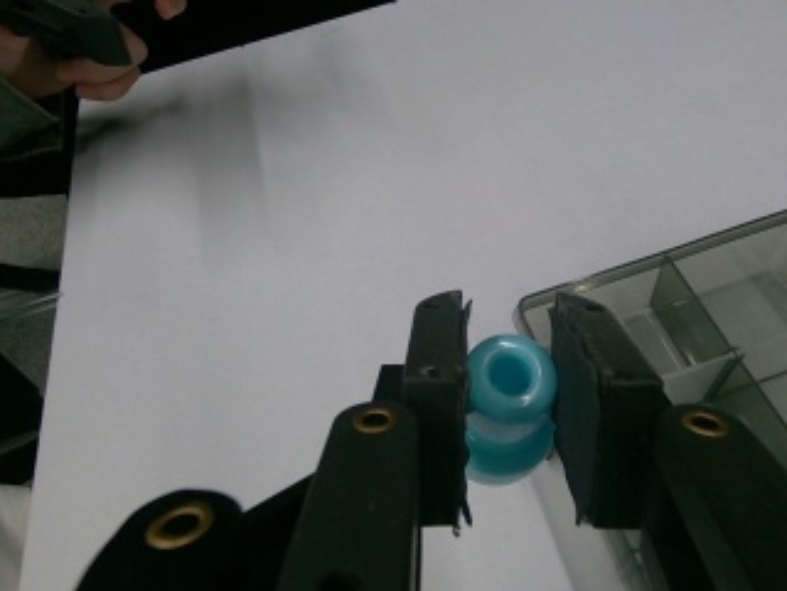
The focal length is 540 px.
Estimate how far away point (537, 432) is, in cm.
9.6
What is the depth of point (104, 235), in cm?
32.4
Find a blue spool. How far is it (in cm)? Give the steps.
Location: (510, 427)
Opposite edges: (509, 482), (513, 336)
Span in pixels = √((513 - 509)² + (482 - 336)²) = 146 px
True span ≈ 2.7 cm
Distance = focal length × true span / span in pixels = 540 × 2.7 / 146 = 10.0 cm
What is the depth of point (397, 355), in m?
0.252
